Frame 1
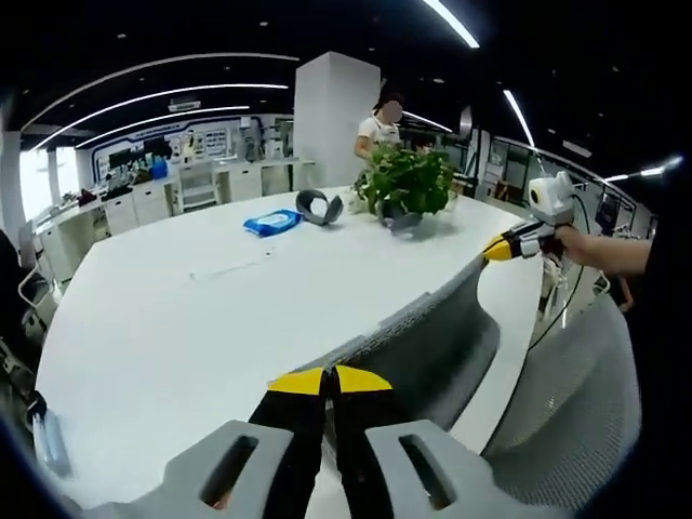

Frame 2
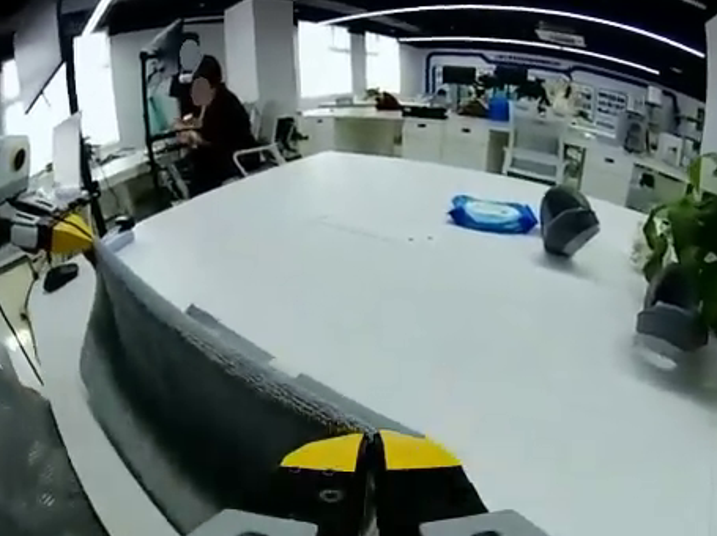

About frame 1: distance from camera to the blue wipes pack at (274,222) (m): 0.70
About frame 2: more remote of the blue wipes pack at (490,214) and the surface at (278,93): surface at (278,93)
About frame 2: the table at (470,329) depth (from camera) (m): 0.37
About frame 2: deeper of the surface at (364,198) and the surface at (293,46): surface at (293,46)
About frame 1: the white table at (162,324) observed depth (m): 0.31
